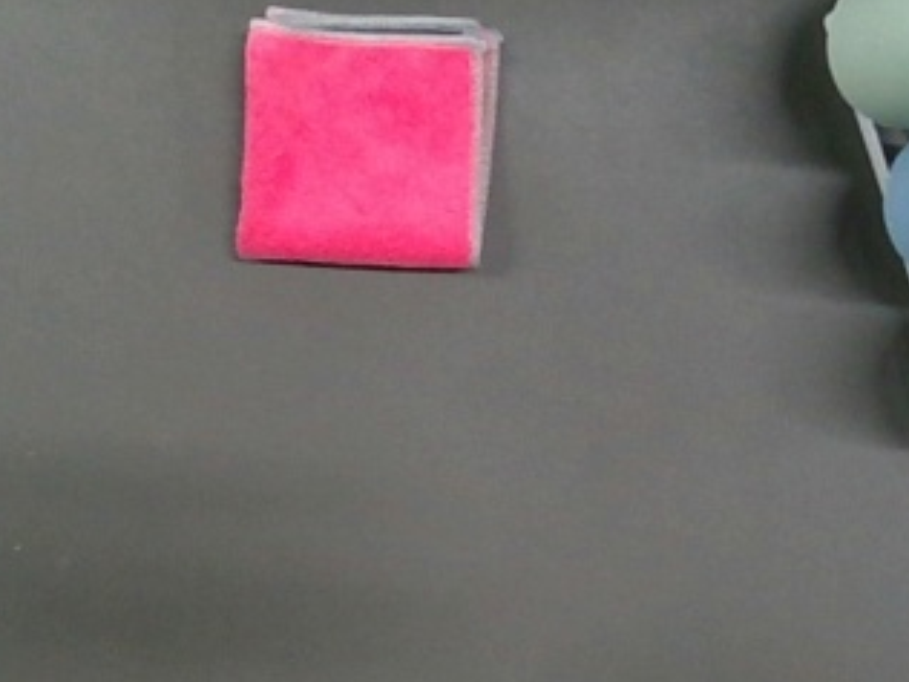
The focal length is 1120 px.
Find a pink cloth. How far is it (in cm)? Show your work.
Location: (369, 110)
Opposite edges: (360, 266), (374, 19)
Apparent size = √((374 - 360)² + (266 - 19)²) = 247 px
True size ≈ 12.0 cm
Depth = focal length × true size / apparent size = 1120 × 12.0 / 247 = 54.4 cm
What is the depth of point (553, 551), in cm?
59.5
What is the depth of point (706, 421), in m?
0.581
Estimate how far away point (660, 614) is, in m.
0.599
